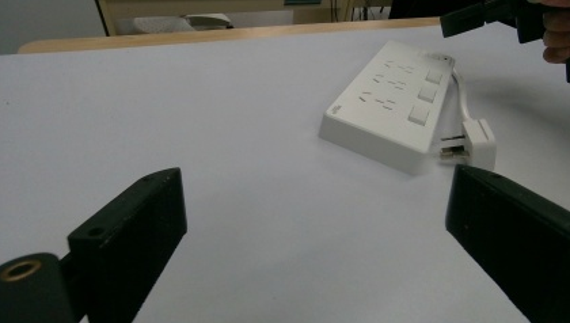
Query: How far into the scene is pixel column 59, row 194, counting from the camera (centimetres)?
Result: Around 18.9 centimetres.
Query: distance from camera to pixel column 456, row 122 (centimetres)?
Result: It's 29.6 centimetres away.
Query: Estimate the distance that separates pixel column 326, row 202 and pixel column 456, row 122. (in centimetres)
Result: roughly 18.4 centimetres
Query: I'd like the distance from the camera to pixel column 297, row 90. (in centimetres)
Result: Somewhere near 31.5 centimetres.
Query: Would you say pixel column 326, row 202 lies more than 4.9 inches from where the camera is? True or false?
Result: True.
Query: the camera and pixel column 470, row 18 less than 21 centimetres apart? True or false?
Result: False.
